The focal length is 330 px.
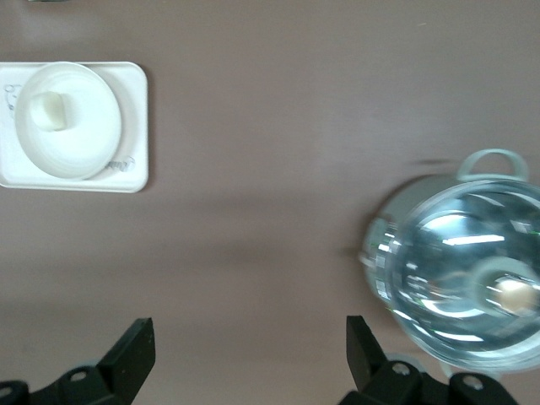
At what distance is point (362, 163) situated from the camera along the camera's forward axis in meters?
0.522

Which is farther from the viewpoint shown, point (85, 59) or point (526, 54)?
point (85, 59)

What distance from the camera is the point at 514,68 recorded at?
0.479 meters

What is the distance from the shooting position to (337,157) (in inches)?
20.70

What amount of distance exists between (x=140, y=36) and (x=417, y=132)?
480mm

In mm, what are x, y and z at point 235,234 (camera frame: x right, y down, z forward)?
(-62, 54, 563)

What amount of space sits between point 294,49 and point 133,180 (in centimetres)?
34.9

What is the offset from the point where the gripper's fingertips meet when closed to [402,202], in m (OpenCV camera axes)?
(0.194, -0.062, 0.292)

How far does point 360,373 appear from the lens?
12.3 centimetres

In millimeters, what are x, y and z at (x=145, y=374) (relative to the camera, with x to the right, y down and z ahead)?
(-54, 73, 139)

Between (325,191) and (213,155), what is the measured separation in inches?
7.76

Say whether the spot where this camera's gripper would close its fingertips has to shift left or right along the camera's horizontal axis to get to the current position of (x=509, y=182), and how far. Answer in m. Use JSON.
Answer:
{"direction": "right", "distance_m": 0.294}

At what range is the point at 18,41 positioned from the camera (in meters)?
0.570

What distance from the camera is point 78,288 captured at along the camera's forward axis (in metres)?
0.613

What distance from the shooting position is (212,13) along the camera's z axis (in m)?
0.524

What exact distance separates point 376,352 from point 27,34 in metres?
0.736

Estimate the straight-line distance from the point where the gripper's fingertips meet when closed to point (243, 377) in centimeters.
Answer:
50.2

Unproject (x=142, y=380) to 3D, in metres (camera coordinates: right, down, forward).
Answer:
(-0.055, 0.075, 0.136)

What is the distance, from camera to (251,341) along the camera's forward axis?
0.582m

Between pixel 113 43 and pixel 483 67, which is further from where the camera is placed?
pixel 113 43

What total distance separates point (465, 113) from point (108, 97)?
0.580 m

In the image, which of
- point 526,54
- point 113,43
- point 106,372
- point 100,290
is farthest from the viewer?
point 100,290

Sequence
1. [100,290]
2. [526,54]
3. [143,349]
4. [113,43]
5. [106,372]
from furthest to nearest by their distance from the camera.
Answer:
[100,290] → [113,43] → [526,54] → [143,349] → [106,372]

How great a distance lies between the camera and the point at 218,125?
1.786ft

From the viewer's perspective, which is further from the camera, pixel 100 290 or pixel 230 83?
pixel 100 290

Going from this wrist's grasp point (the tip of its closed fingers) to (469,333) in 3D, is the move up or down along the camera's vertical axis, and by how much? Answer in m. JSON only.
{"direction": "down", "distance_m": 0.119}

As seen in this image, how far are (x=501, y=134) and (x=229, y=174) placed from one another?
42.8 centimetres
